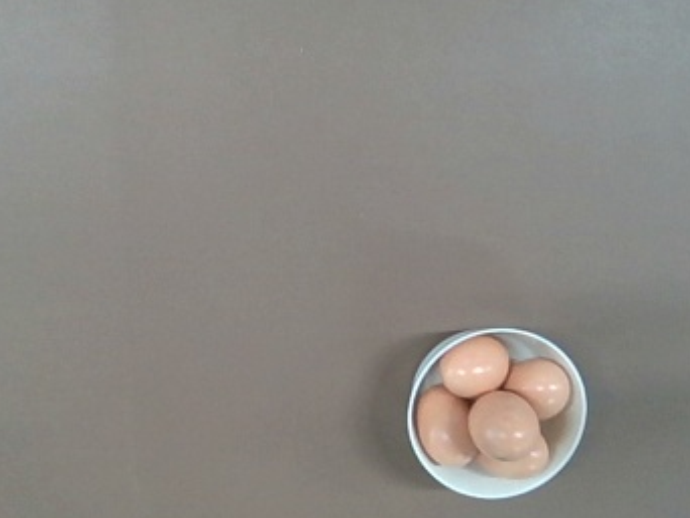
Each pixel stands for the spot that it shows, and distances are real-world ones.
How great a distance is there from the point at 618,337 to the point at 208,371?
29.2 cm

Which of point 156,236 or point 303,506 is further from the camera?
point 303,506

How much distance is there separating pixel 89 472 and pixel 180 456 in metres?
0.07

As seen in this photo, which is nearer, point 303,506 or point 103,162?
point 103,162

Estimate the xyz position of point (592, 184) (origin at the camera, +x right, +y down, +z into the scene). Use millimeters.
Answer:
(167, -51, 558)

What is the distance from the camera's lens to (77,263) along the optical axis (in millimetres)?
525

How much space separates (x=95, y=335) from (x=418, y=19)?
0.31 m

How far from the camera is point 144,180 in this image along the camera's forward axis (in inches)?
20.55

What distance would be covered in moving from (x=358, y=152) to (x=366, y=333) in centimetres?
12.7

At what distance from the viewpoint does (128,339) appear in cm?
53.8

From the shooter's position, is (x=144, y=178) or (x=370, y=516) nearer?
(x=144, y=178)

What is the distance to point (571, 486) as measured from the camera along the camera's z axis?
1.941 ft

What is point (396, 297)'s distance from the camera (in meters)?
0.56

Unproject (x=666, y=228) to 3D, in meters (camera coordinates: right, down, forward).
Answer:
(0.221, -0.021, 0.569)

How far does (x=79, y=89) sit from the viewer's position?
0.51 meters

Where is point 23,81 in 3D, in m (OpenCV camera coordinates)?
(-0.215, -0.119, 0.502)

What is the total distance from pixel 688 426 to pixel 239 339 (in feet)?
1.09

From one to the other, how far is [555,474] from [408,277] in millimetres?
186

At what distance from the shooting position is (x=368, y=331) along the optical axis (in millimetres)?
556

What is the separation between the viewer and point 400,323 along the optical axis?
55.8 centimetres

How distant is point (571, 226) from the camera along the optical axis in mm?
561
